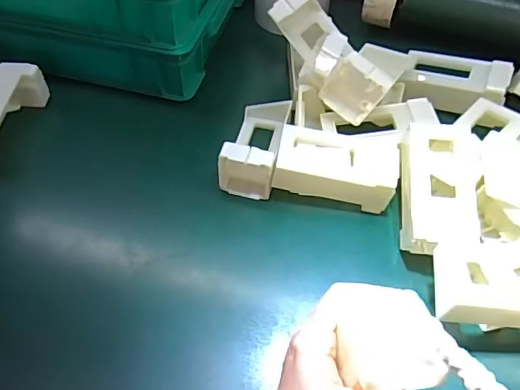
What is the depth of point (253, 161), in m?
0.478
